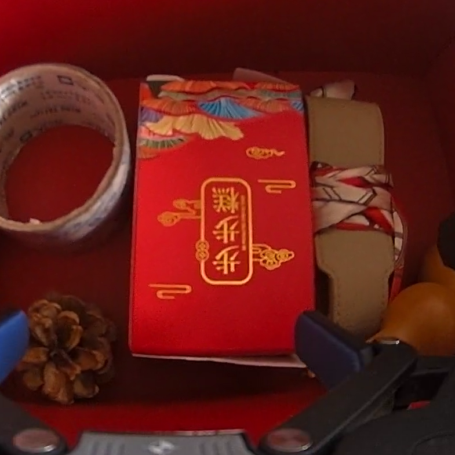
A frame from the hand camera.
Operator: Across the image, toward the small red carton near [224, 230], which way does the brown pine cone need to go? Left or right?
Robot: right
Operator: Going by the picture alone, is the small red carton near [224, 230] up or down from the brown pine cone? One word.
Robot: up
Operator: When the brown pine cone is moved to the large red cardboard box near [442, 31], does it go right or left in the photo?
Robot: right
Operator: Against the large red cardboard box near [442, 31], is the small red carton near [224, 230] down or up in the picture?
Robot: down
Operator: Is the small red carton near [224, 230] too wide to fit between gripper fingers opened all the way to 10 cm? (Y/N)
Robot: N.
